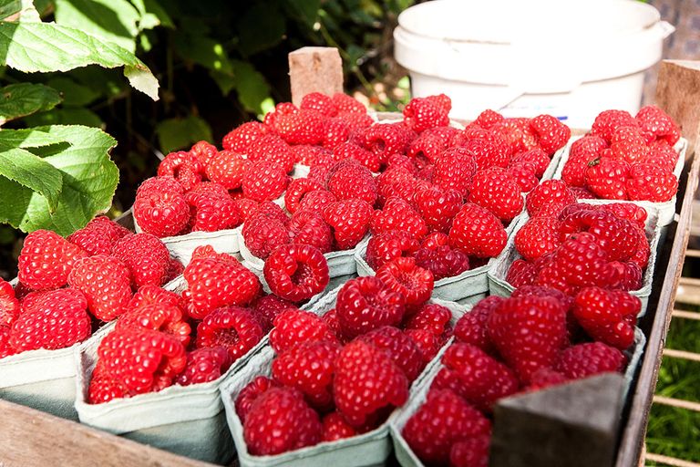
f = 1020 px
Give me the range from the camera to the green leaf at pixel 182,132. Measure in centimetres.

roughly 104.7 cm

